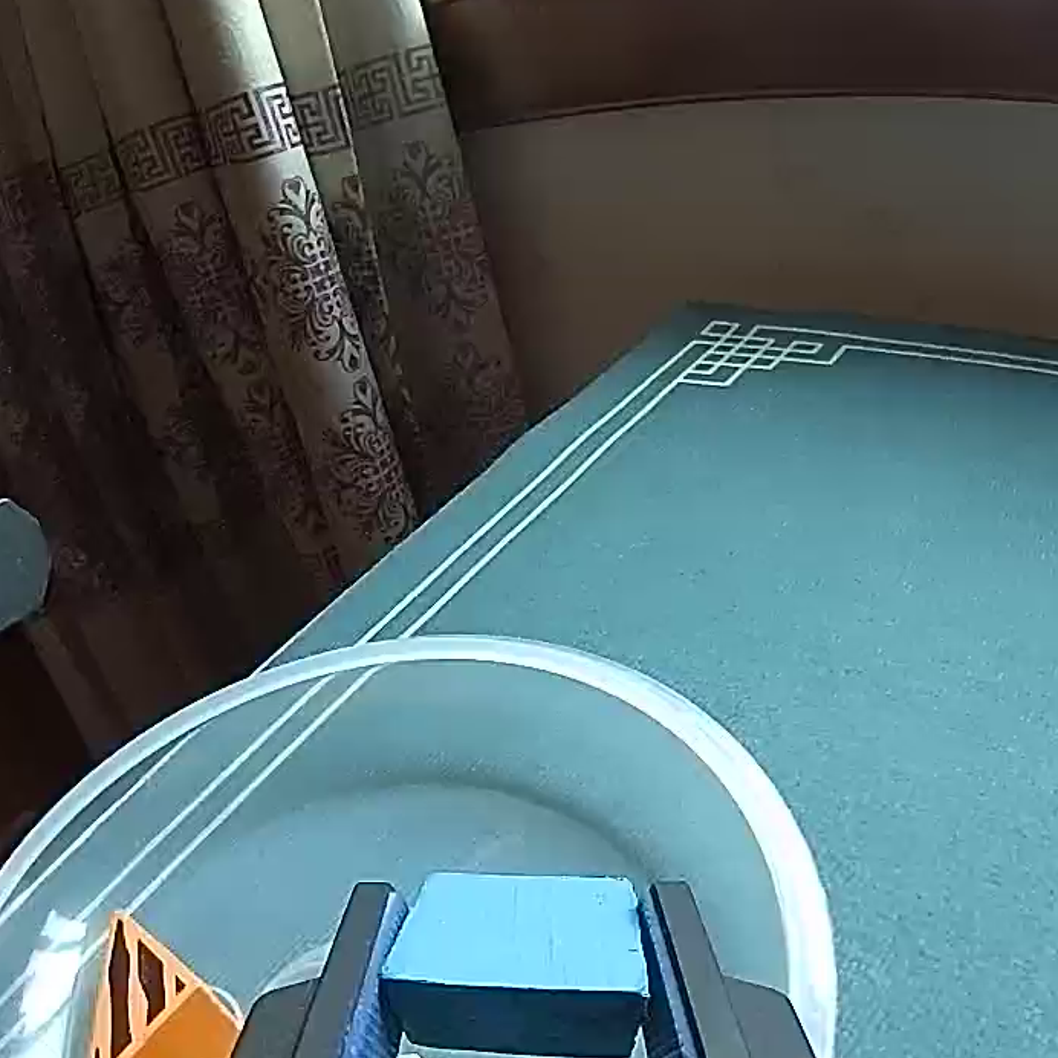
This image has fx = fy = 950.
To check whether a tray fits between them, you run a ruler from the orange triangular block near <152, 1014> toward the blue rectangular block near <519, 968>. Which way in the picture does it point, left or right?
Right.
Towing the blue rectangular block near <519, 968> and the orange triangular block near <152, 1014> away from the lens together, is the orange triangular block near <152, 1014> the trailing one?
No.
Which side of the image is free of the orange triangular block near <152, 1014>, right or left?
Right.
